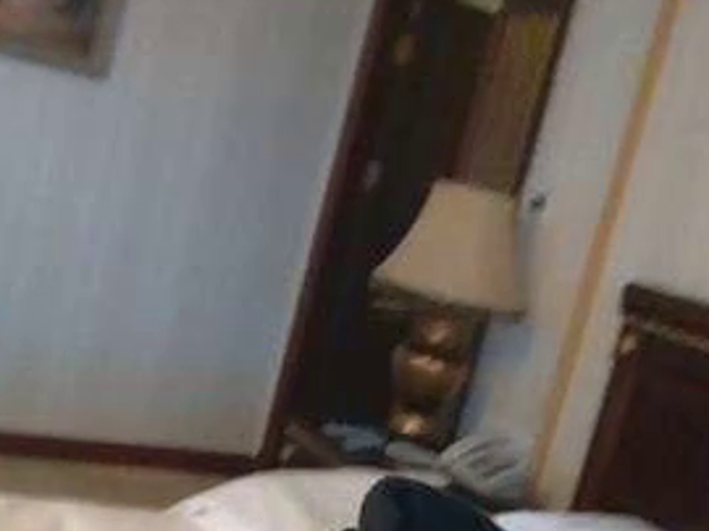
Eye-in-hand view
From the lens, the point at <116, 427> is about 385.6 centimetres away.
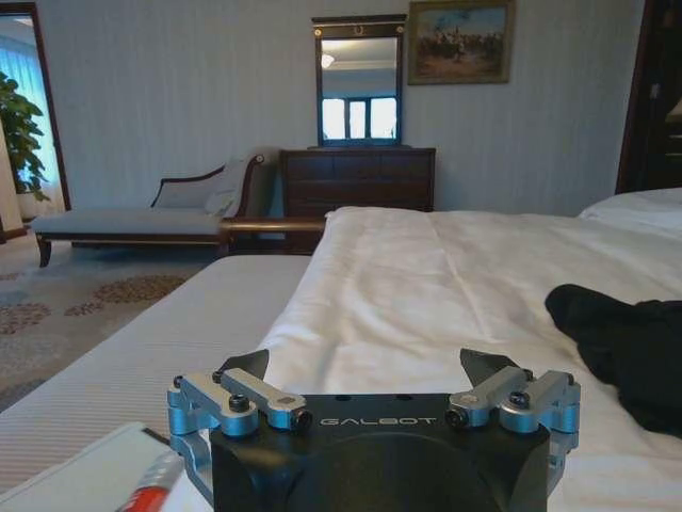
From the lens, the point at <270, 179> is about 329.5 centimetres away.
